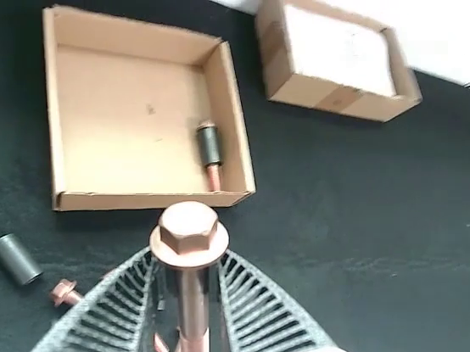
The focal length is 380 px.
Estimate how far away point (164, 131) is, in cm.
33.3
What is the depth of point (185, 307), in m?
0.12
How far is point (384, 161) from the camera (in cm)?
47.5
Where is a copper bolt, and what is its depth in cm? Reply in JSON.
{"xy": [189, 297], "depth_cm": 12.0}
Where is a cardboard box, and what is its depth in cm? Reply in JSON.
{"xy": [142, 201], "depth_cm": 28.5}
